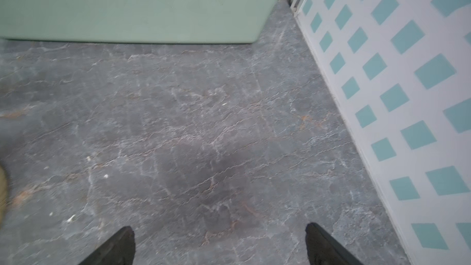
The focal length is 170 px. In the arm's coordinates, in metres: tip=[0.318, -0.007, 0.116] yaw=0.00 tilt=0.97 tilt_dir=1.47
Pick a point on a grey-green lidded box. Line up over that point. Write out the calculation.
Grey-green lidded box: pixel (135, 18)
Going straight down, the gripper lands at: (205, 242)
Error right in the picture ≈ -0.112 m
Error up in the picture ≈ 0.251 m
Picture right, in the arm's axes = (cos(yaw), sin(yaw)) = (cos(0.00), sin(0.00)) = (1.000, 0.000)
Picture up, in the arm's axes = (-sin(yaw), cos(yaw)) = (0.000, 1.000)
Move = error right × picture right + error up × picture up = -0.112 × (1.000, 0.000) + 0.251 × (0.000, 1.000) = (-0.112, 0.251) m
Goal = tip + move = (0.318, -0.007) + (-0.112, 0.251) = (0.206, 0.244) m
Length of the move = √((-0.112)² + 0.251²) = 0.275 m
Lined up before moving (within 0.02 m)? 0.275 ≥ 0.02, so no
